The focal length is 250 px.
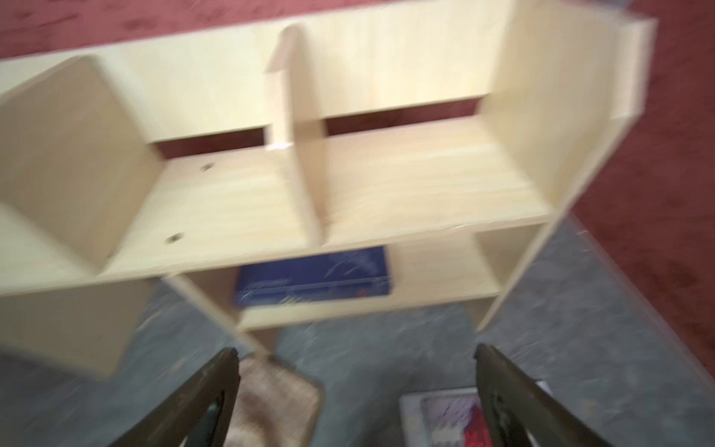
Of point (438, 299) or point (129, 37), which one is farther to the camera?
point (129, 37)

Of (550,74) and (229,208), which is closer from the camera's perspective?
(550,74)

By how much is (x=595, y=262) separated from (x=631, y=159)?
185 millimetres

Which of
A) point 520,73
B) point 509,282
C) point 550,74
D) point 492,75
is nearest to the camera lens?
point 550,74

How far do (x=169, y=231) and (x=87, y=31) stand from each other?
44.5cm

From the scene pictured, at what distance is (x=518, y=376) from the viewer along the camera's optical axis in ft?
0.249

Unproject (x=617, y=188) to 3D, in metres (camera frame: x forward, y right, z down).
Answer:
(0.475, 0.501, -0.052)

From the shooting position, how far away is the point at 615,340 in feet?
1.195

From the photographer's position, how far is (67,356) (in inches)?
13.36

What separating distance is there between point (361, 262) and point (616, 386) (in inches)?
14.76

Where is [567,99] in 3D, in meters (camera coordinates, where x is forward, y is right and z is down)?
(0.176, 0.151, -0.078)

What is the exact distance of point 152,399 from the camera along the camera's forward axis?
0.372 m

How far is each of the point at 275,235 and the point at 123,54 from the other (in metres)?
0.212

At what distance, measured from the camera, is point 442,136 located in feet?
0.935

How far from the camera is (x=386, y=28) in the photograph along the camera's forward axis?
22.5cm

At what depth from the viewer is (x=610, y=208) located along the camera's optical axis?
49.3cm

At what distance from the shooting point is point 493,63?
0.251 meters
